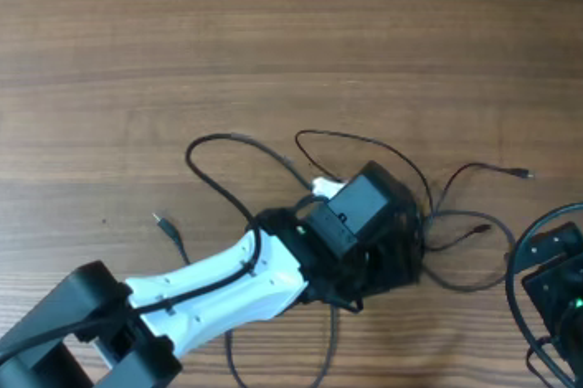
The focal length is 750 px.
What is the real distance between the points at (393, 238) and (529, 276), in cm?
14.0
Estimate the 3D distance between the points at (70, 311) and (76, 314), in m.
0.005
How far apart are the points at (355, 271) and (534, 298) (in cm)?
16.1
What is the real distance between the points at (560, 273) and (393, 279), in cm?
15.8
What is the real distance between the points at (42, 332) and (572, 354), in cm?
41.3
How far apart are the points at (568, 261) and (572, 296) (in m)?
0.032
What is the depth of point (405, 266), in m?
0.752
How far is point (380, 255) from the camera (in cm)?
76.5
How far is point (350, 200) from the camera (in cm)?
66.0
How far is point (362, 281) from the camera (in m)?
0.753
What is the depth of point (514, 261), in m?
0.693
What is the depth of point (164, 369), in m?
0.452
